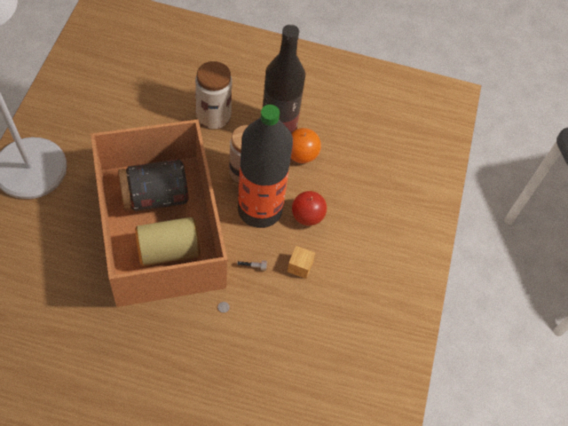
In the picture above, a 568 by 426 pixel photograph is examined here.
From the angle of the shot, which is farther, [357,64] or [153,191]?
[357,64]

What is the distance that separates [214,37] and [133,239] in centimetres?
53.1

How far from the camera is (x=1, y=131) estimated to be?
2.457m

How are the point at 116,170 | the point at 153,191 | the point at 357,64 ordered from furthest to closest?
the point at 357,64
the point at 116,170
the point at 153,191

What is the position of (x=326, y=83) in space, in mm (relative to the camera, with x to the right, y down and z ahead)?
(92, -281, 1688)

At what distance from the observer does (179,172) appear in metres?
1.440

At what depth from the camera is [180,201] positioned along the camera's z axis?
1.460 m

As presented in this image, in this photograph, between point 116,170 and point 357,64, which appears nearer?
point 116,170

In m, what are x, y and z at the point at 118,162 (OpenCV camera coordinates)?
(-0.325, -0.098, 1.521)

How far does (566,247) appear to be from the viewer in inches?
94.95

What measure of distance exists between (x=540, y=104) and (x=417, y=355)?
1583 millimetres

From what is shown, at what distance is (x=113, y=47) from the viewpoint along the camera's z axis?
1691 mm

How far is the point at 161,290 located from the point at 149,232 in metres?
0.106

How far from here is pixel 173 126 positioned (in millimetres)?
1458

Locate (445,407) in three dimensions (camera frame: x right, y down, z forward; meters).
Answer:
(0.444, 0.535, 2.126)

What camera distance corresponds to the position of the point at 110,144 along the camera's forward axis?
4.799 feet

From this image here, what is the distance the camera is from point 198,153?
1515 mm

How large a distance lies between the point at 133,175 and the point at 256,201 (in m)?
0.234

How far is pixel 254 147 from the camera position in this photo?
50.75 inches

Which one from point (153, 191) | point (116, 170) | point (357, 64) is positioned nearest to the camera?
point (153, 191)

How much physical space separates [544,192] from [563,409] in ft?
2.339

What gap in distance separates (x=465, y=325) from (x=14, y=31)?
5.855 feet

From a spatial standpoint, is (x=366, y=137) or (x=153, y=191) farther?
(x=366, y=137)
